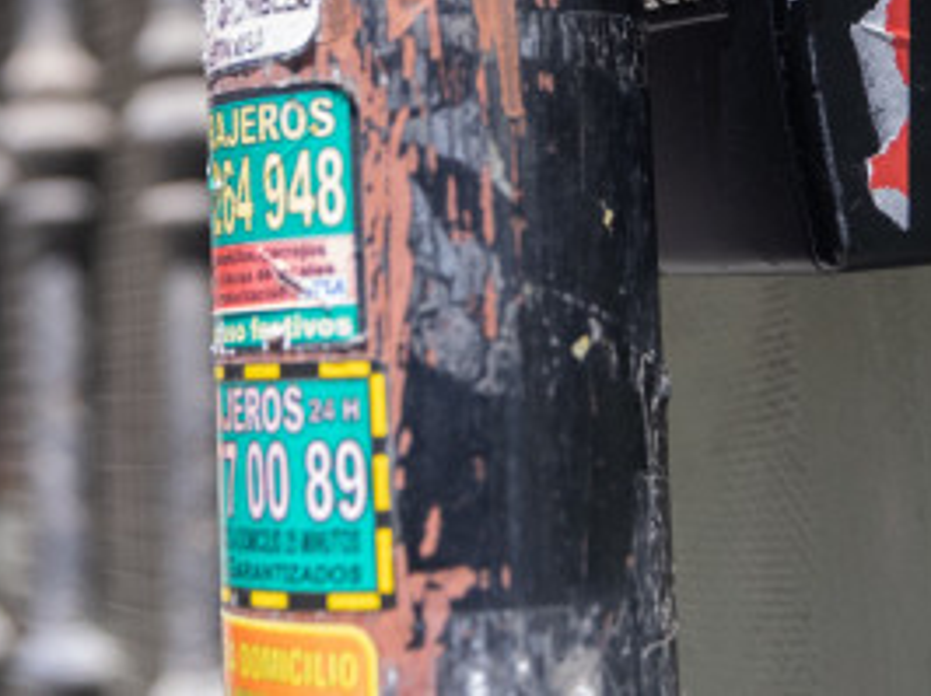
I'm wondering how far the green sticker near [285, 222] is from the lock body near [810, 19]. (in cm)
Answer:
13.4 centimetres
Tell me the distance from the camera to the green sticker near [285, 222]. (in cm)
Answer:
77.5 centimetres
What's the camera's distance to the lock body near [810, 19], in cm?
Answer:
84.2 centimetres
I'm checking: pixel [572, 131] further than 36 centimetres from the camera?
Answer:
yes
